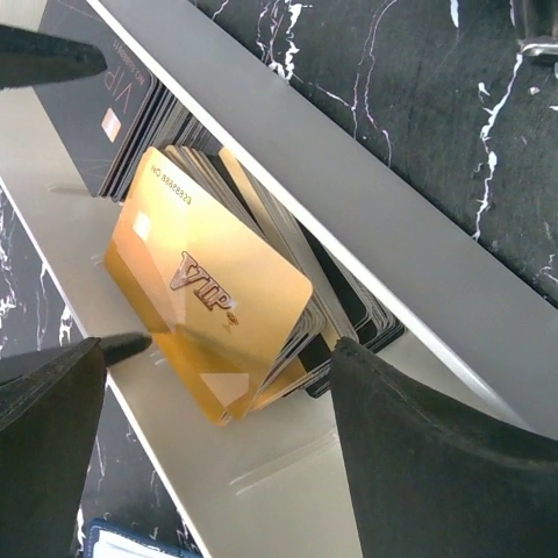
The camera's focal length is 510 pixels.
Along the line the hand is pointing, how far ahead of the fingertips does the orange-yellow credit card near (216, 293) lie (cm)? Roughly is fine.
2 cm along the approach axis.

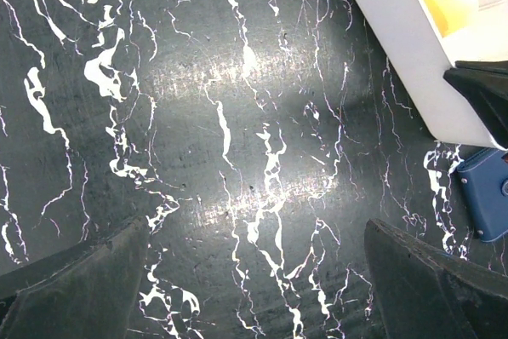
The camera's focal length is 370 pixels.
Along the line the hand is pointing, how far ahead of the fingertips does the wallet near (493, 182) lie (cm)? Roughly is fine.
19 cm along the approach axis.

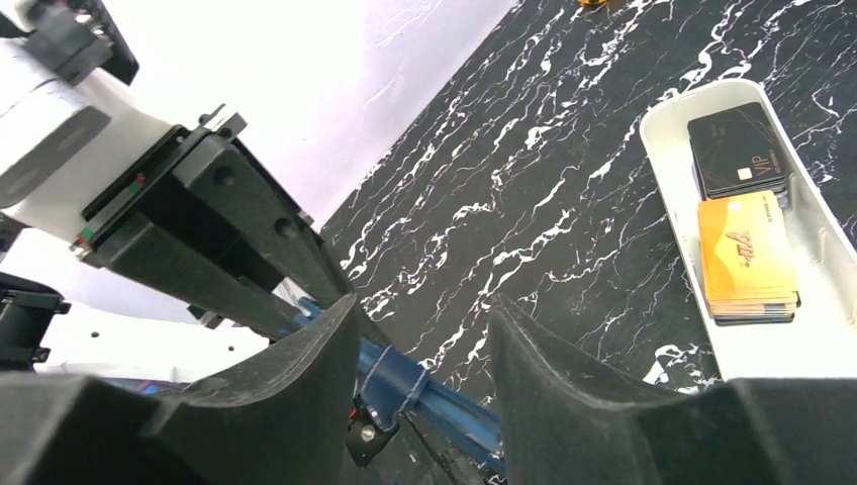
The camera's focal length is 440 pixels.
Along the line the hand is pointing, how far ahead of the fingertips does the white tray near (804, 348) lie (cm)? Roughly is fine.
7 cm along the approach axis.

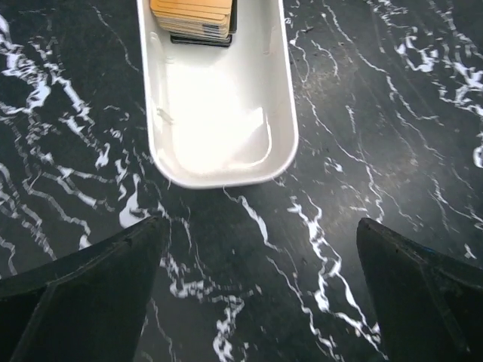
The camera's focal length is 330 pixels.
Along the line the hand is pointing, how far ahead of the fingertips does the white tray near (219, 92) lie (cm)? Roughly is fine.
18 cm along the approach axis.

